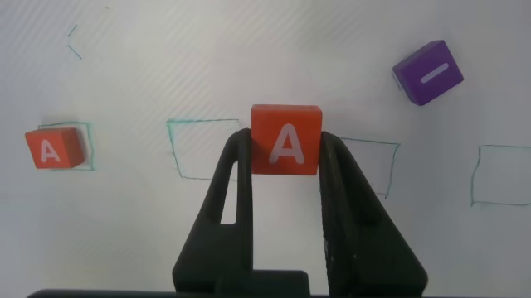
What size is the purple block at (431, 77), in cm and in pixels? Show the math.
Physical span ~ 3.2 cm
Endpoints: (415, 52), (441, 93)
Apparent span = sqrt((441 - 415)**2 + (93 - 52)**2) = 49 px
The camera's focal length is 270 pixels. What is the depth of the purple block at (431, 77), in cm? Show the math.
Distance = focal length * physical span / apparent span = 270 * 3.2 / 49 = 17.6 cm
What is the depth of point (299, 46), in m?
0.18
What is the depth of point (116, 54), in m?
0.19
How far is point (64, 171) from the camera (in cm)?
22.5
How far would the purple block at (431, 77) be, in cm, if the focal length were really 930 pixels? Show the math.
Distance = focal length * physical span / apparent span = 930 * 3.2 / 49 = 60.7 cm
